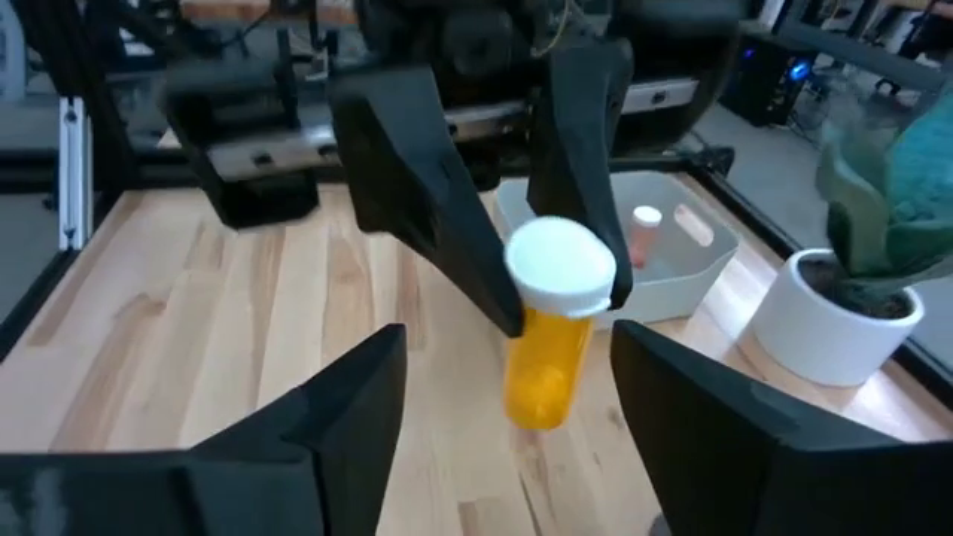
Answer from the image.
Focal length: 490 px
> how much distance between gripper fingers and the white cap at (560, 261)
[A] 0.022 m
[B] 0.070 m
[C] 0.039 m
[A]
